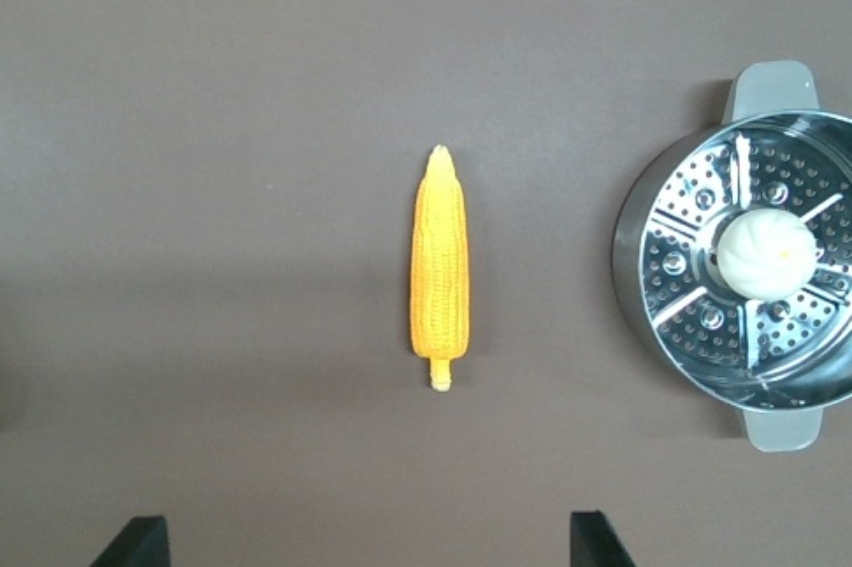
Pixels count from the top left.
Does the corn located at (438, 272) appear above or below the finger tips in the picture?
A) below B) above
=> B) above
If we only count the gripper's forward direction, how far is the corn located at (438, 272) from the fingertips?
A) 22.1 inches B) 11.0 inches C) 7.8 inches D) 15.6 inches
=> D) 15.6 inches
